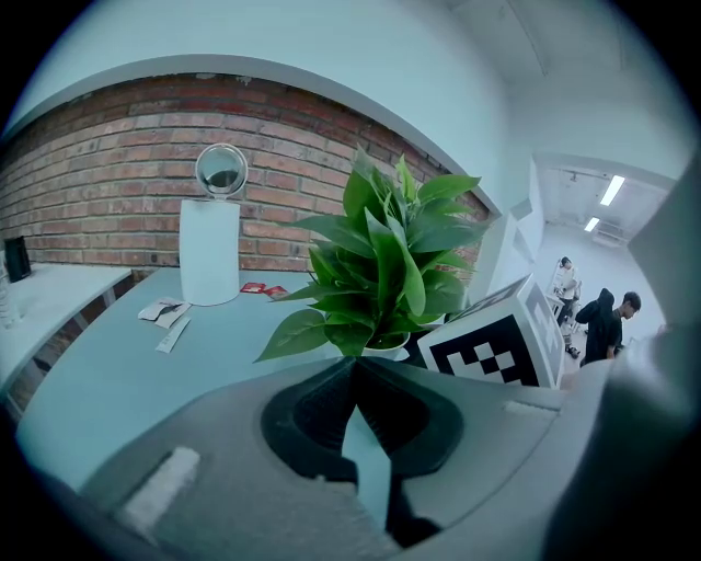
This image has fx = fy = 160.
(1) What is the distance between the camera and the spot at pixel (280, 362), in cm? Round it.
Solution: Depth: 21 cm.
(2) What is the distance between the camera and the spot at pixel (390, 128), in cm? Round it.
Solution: Depth: 53 cm.
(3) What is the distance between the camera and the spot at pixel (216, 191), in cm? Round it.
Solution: Depth: 31 cm.
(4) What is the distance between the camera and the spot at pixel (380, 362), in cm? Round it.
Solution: Depth: 10 cm.
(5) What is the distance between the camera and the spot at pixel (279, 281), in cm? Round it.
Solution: Depth: 49 cm.
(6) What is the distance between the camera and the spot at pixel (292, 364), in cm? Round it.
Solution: Depth: 22 cm.
